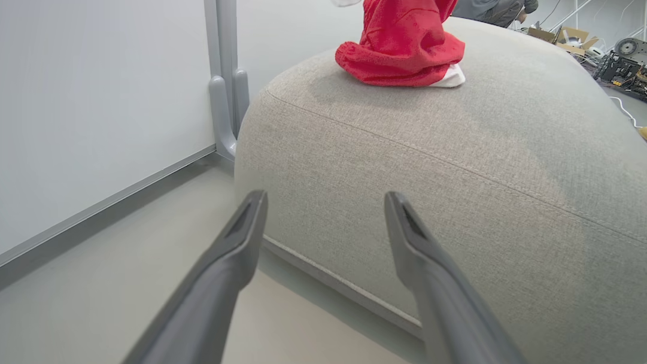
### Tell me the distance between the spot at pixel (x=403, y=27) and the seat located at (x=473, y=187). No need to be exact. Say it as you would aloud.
nineteen centimetres

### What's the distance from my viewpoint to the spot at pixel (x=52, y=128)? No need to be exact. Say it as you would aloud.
forty centimetres

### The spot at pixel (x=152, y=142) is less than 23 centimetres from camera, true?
no

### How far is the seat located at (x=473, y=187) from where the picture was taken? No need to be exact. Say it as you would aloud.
twenty-nine centimetres

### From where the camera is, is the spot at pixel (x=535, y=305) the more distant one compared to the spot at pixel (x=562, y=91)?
no

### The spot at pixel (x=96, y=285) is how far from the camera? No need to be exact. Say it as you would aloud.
forty-six centimetres

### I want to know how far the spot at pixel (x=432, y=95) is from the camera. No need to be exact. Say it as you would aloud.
thirty-six centimetres

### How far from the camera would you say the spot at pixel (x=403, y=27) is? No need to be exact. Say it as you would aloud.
thirty-two centimetres

